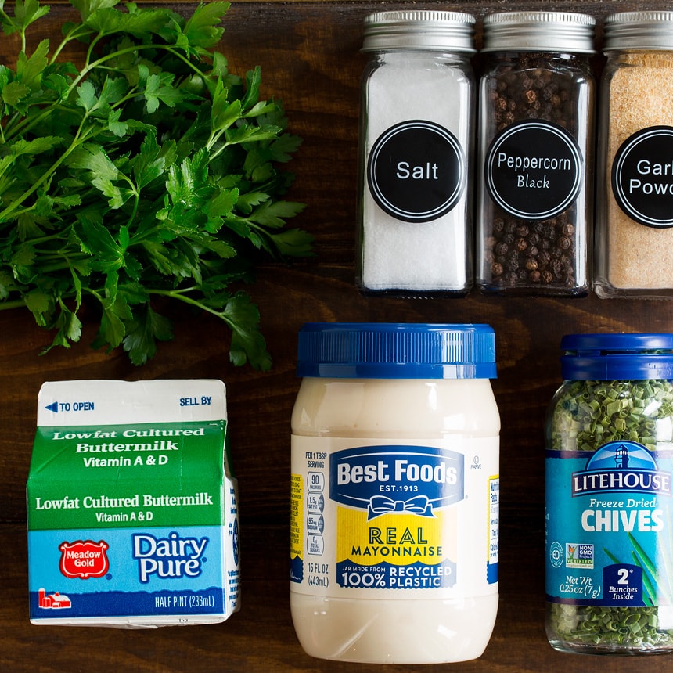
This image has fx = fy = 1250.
The camera is separated from the silver metal jar lid @ x=660, y=32 by 509 mm.
The camera is separated from pixel x=672, y=482 by 495 mm.
The camera is separated from the mayonnaise jar @ x=394, y=492 by 483 mm.
The camera is separated from the blue plastic jar lid @ x=395, y=351 by 484 mm.
The camera is separated from the buttermilk carton @ x=132, y=506 by 506 mm.
The camera is separated from pixel x=314, y=335 by 497 mm.
